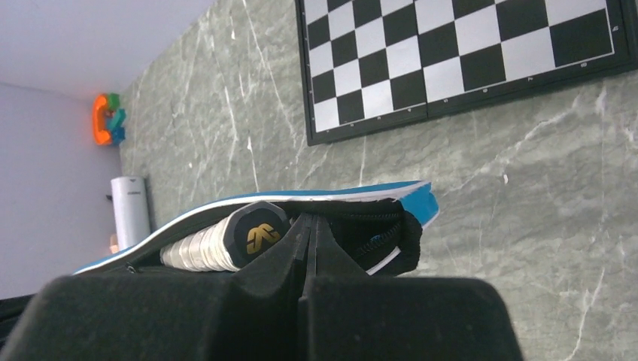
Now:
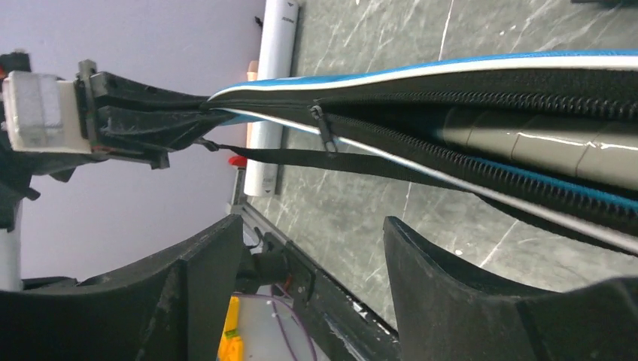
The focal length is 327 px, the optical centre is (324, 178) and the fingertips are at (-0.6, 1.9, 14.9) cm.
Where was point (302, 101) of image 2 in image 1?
[121, 266]
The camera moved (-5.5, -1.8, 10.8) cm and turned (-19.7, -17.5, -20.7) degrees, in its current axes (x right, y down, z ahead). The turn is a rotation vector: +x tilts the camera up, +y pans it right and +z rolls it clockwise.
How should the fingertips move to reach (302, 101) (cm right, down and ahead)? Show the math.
In image 1: (121, 266)
Lens distortion: small
With the camera's turn undone = (121, 266) rotated by (19.7, 17.5, 20.7) degrees = (243, 98)
Shift in x = 243 - 302 = -59 px
Pixels from centre = 243 - 324 = -81 px
Depth = (focal length * move right - pixels from centre * move ahead) / shift = (327 * (-5.5) - (-81) * 10.8) / (-59) = (-1798.5 - (-874.8)) / (-59) = -923.7 / (-59) = 15.7 cm
Right of the camera = (x - centre x) * depth / focal length = (302 - 324) * 15.7 / 327 = -1.1 cm
Down from the camera = (y - centre y) * depth / focal length = (101 - 178) * 15.7 / 327 = -3.7 cm
Offset = (right, down, depth) - fingertips = (-1.1, -3.7, 15.7) - (-0.6, 1.9, 14.9) = (-0.5, -5.6, 0.8) cm
Between the fingers? no
